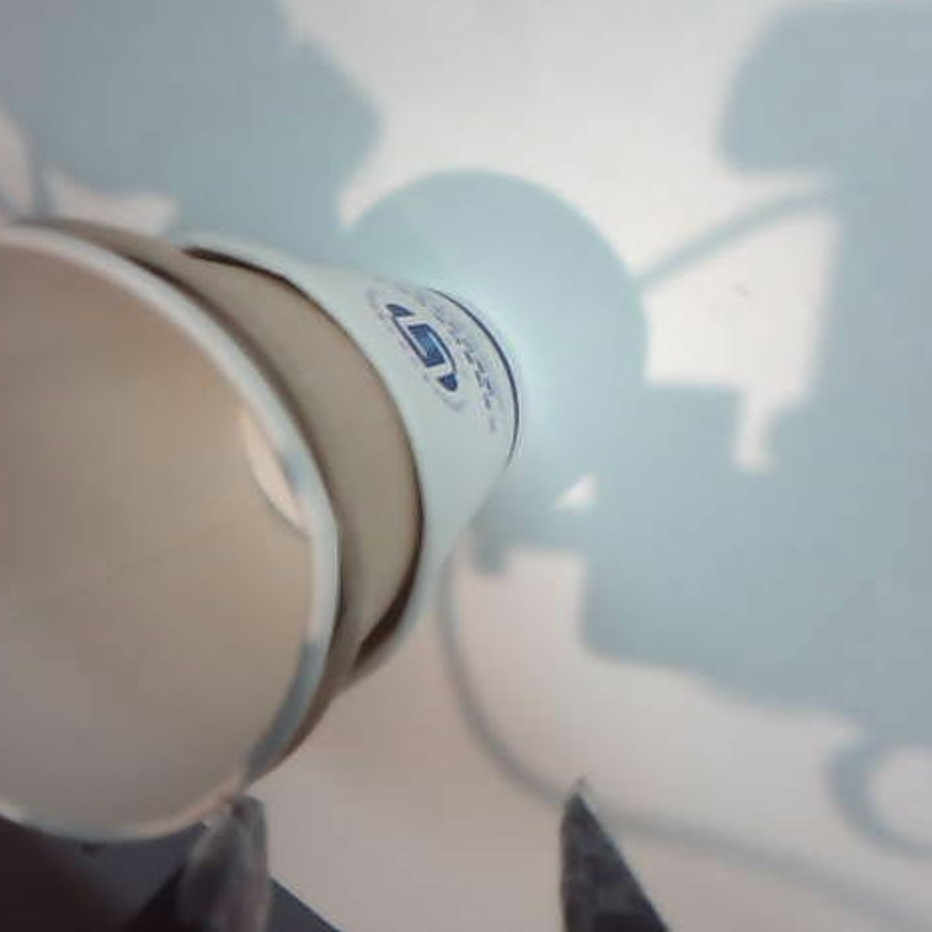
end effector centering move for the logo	Left: 0.006 m, up: 0.023 m.
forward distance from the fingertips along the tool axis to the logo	0.069 m.
